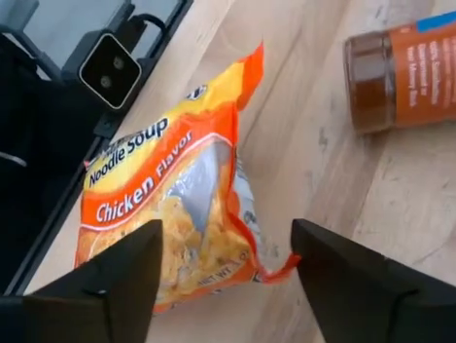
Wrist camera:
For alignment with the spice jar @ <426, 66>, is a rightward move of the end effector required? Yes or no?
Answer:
yes
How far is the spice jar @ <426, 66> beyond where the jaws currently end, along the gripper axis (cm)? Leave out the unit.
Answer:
2.9
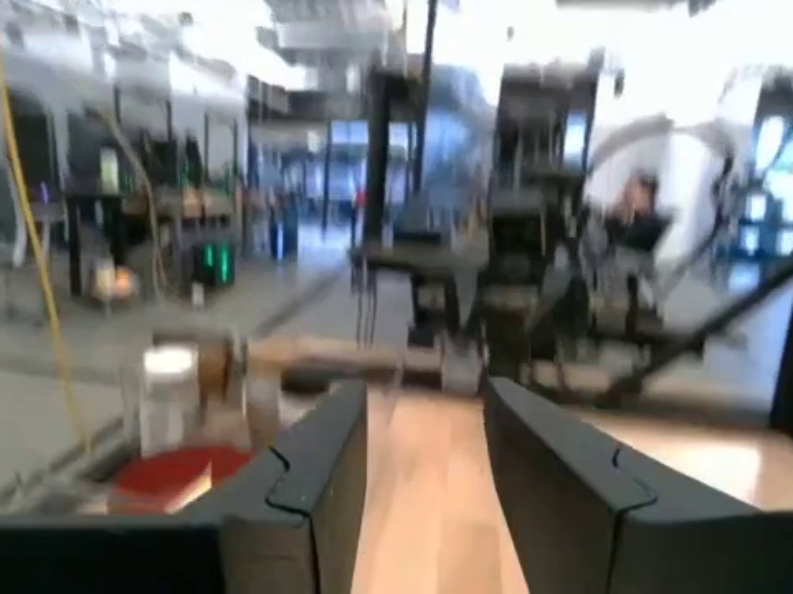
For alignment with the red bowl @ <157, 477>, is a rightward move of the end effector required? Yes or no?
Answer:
no
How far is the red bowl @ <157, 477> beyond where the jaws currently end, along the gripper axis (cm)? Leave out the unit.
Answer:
23.5
